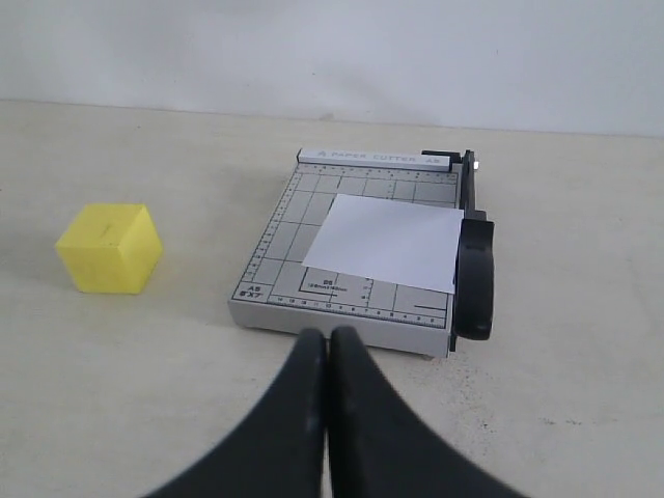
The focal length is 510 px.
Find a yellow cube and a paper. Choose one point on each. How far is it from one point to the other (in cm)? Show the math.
Yellow cube: pixel (109, 249), depth ≈ 44.5 cm
Paper: pixel (379, 239), depth ≈ 45.6 cm
Gap in the image plane ≈ 23.5 cm
Depth gap = 45.6 - 44.5 = 1.1 cm
Distance = √(gap in the image plane² + depth gap²) = √(23.5² + 1.1²) = 23.5 cm
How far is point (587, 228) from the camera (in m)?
0.50
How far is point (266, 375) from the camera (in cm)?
40.3
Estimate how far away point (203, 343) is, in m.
0.43
